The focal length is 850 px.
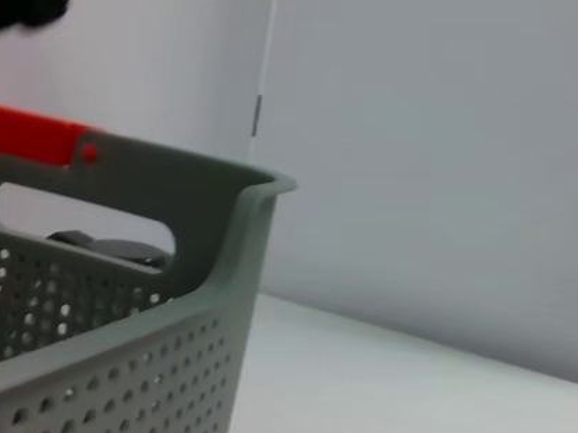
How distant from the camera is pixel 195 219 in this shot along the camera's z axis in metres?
0.407

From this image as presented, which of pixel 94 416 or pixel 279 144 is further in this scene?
pixel 279 144

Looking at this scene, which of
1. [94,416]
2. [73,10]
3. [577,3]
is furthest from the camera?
[577,3]

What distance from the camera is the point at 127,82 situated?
2.221 ft

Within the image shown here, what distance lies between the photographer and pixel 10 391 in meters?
0.208

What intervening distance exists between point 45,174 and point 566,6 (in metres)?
0.534

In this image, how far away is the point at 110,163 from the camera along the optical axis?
1.393ft

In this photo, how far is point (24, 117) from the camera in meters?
0.438

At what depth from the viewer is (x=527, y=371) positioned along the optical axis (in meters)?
0.778

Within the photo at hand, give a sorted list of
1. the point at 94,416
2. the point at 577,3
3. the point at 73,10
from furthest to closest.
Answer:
the point at 577,3 > the point at 73,10 > the point at 94,416

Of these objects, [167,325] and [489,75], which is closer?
[167,325]

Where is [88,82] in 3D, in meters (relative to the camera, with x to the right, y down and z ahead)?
(-0.145, -0.097, 0.632)

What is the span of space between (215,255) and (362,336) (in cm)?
42.0

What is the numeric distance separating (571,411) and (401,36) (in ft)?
1.252

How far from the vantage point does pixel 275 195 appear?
350 mm

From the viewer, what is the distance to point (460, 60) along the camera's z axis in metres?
0.809

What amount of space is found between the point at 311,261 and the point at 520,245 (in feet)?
0.693

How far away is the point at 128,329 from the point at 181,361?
0.175ft

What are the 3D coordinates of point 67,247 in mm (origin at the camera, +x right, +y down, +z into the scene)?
(-113, 16, 442)

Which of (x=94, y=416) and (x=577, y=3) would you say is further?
(x=577, y=3)

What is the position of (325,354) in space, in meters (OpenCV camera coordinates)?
(0.031, 0.119, 0.728)

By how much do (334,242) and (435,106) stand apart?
17.0cm

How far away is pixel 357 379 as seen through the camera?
684 mm
